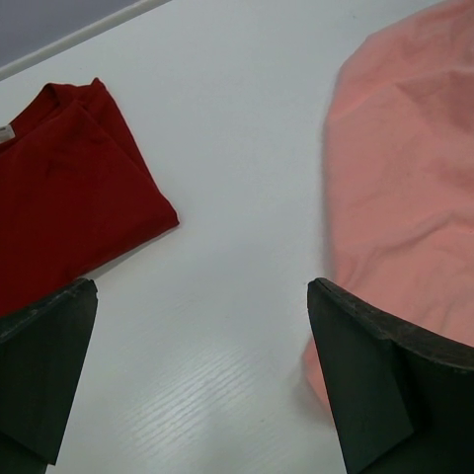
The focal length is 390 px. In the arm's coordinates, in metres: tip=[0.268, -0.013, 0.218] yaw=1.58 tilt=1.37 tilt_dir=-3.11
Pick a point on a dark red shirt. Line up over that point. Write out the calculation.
Dark red shirt: pixel (16, 218)
Going straight down, the gripper lands at: (239, 372)
Error right in the image ≈ -0.224 m
Error up in the image ≈ 0.153 m
Image right, in the arm's axes = (cos(yaw), sin(yaw)) = (cos(1.58), sin(1.58)) = (-0.009, 1.000)
Image up, in the arm's axes = (-sin(yaw), cos(yaw)) = (-1.000, -0.009)
Move = error right × image right + error up × image up = -0.224 × (-0.009, 1.000) + 0.153 × (-1.000, -0.009) = (-0.151, -0.225) m
New position = tip + move = (0.268, -0.013) + (-0.151, -0.225) = (0.117, -0.238) m
Distance to move = √((-0.151)² + (-0.225)²) = 0.271 m
Lined up before the move (within 0.02 m)? 0.271 ≥ 0.02, so no
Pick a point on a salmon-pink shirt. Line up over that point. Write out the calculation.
Salmon-pink shirt: pixel (430, 178)
Going straight down, the gripper lands at: (239, 372)
Error right in the image ≈ 0.200 m
Error up in the image ≈ 0.180 m
Image right, in the arm's axes = (cos(yaw), sin(yaw)) = (cos(1.58), sin(1.58)) = (-0.009, 1.000)
Image up, in the arm's axes = (-sin(yaw), cos(yaw)) = (-1.000, -0.009)
Move = error right × image right + error up × image up = 0.200 × (-0.009, 1.000) + 0.180 × (-1.000, -0.009) = (-0.182, 0.198) m
New position = tip + move = (0.268, -0.013) + (-0.182, 0.198) = (0.086, 0.185) m
Distance to move = √((-0.182)² + 0.198²) = 0.269 m
Lined up before the move (within 0.02 m)? 0.269 ≥ 0.02, so no
